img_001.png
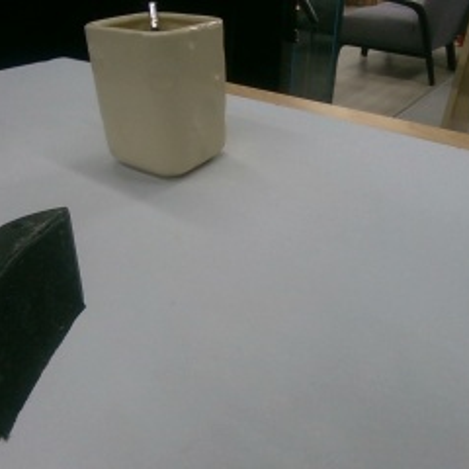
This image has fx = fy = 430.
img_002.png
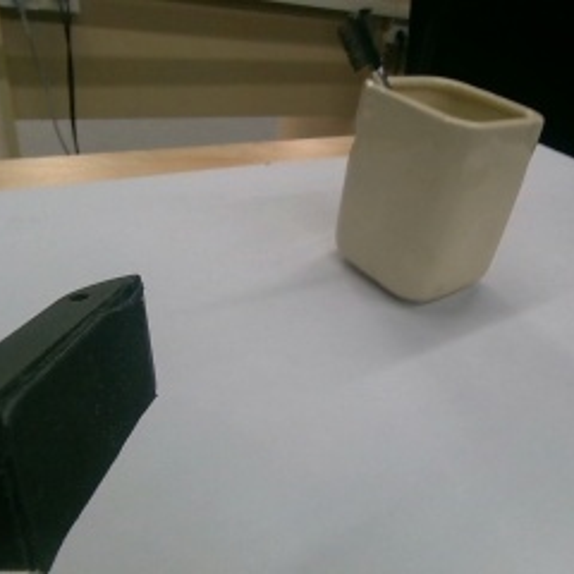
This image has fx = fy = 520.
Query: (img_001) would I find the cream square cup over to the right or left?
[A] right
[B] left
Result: B
